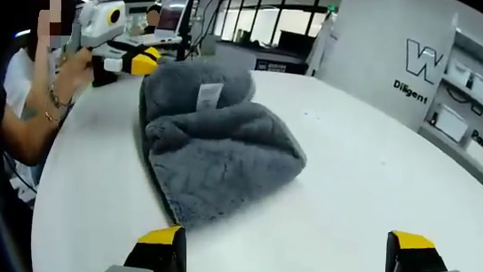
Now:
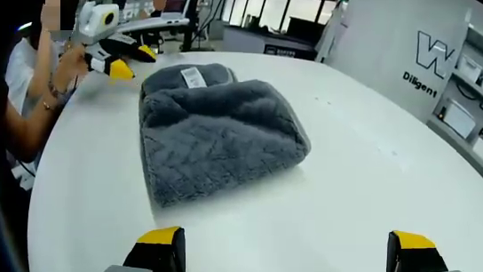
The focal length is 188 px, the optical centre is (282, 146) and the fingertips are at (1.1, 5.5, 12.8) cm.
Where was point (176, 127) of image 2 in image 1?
[182, 153]
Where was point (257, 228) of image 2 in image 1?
[260, 241]
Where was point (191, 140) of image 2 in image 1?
[203, 165]
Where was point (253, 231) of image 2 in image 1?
[257, 243]
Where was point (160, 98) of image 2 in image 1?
[164, 125]
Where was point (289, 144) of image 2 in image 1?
[288, 160]
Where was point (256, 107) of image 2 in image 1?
[253, 128]
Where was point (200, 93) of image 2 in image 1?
[200, 118]
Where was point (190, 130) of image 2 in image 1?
[198, 155]
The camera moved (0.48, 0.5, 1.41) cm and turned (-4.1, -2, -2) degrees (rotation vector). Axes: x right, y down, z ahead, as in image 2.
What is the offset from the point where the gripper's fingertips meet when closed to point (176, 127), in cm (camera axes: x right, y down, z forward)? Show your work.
In image 1: (182, 153)
Lens distortion: too large to triangulate
Depth: about 17.2 cm
Right of the camera: about -11.0 cm
Down from the camera: about -2.0 cm
Offset = (right, down, depth) - fingertips = (-11.0, -2.0, 17.2) - (1.1, 5.5, 12.8) = (-12.1, -7.5, 4.4) cm
Between the fingers? no
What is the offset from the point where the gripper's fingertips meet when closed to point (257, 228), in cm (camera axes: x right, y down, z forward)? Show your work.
In image 1: (260, 241)
Lens distortion: too large to triangulate
Depth: about 15.2 cm
Right of the camera: about -2.2 cm
Down from the camera: about 7.2 cm
Offset = (right, down, depth) - fingertips = (-2.2, 7.2, 15.2) - (1.1, 5.5, 12.8) = (-3.3, 1.7, 2.4) cm
Between the fingers? no
